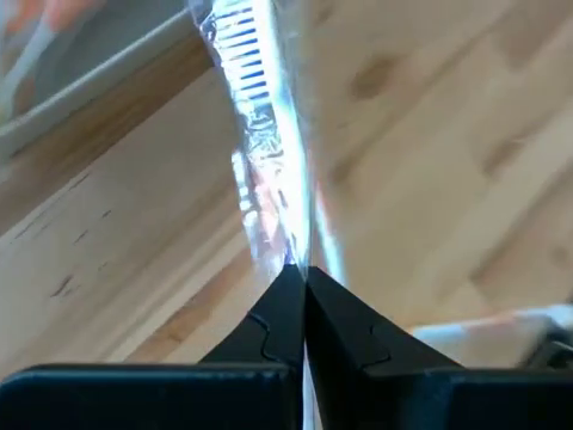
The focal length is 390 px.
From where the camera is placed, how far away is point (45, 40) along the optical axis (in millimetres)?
135

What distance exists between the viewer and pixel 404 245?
0.860 ft

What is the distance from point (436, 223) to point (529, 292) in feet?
0.36

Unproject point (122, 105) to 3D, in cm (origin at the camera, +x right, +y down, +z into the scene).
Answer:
(-8.3, -5.5, 18.9)

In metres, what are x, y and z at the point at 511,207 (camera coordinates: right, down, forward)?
(0.166, -0.006, 0.295)

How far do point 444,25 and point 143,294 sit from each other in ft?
0.82

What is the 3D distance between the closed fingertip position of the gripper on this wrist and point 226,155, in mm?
120

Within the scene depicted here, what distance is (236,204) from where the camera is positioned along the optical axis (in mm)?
217

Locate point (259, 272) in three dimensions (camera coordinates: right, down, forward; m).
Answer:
(-0.016, 0.034, 0.225)

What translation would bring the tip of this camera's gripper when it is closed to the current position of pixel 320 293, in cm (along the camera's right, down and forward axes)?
(0.4, -0.3, -2.6)

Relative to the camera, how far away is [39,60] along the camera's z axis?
137mm

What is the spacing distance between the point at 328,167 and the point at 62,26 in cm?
15.2

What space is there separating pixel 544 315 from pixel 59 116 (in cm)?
36.4

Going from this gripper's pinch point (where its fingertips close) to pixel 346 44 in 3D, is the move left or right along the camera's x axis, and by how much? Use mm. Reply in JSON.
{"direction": "right", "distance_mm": 32}

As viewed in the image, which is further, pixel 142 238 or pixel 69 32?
pixel 142 238

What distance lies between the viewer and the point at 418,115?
0.843 feet

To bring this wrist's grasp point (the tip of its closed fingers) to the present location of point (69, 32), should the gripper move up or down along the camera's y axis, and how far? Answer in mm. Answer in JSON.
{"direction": "up", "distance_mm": 88}

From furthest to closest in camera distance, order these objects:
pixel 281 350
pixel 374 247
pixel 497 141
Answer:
1. pixel 497 141
2. pixel 374 247
3. pixel 281 350

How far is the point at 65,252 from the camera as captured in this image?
0.19 m

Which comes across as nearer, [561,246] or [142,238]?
[142,238]

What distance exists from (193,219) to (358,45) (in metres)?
0.14

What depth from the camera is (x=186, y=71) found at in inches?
7.86

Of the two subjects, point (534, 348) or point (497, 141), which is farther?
point (534, 348)

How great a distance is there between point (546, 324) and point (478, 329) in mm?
69

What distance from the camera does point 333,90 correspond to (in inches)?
9.15

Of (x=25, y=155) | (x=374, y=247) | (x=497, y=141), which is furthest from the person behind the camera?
(x=497, y=141)

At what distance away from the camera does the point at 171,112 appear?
0.20 meters
